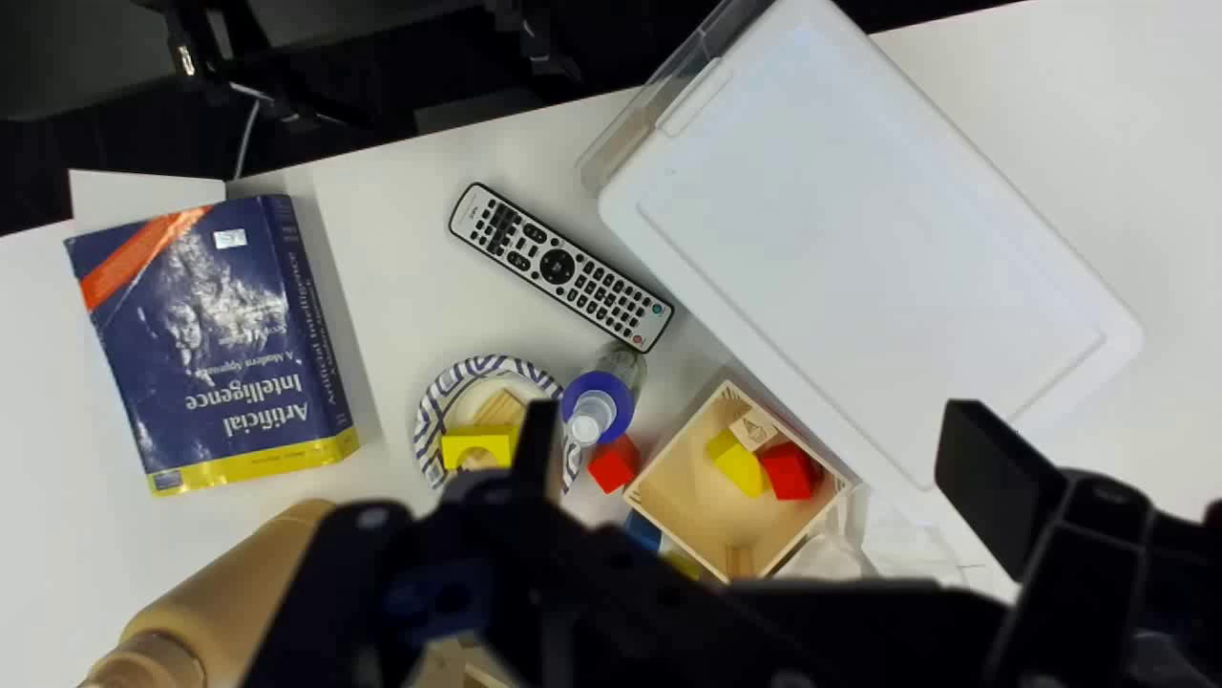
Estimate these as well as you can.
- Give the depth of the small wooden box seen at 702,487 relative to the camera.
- around 64.5 centimeters
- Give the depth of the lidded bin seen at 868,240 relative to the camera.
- around 48.1 centimeters
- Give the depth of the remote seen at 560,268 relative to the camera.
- around 60.3 centimeters
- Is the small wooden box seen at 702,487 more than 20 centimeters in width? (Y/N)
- N
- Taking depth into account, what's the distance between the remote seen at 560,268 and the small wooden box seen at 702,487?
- around 23.8 centimeters
